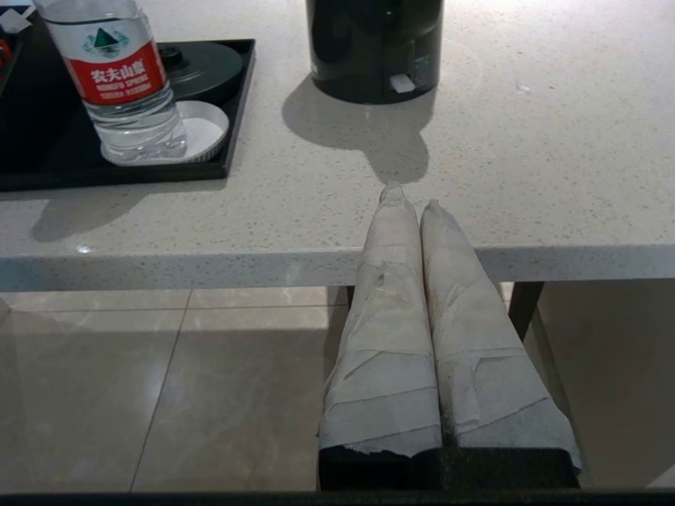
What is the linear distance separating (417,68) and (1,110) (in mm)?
322

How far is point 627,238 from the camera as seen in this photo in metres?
0.279

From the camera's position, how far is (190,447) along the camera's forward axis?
1.118 m

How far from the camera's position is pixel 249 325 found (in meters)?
1.325

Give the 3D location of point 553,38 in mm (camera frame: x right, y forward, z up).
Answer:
(227, 473, 226)

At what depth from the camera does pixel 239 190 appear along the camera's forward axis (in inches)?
13.50

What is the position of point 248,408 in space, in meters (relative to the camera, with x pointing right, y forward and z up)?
(-0.214, 1.167, -0.377)

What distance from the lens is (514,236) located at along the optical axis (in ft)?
0.940

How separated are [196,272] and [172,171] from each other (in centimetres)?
9.4

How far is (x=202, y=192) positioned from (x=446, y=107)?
0.705 ft

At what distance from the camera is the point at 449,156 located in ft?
1.151

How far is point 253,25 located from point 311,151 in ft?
0.910

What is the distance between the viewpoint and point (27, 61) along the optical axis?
392 millimetres

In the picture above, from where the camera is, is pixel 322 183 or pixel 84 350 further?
pixel 84 350

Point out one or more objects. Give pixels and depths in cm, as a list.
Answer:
- kettle (376, 42): 38.3 cm

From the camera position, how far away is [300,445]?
1.095 metres

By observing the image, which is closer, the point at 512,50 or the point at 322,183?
the point at 322,183

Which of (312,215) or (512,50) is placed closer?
(312,215)
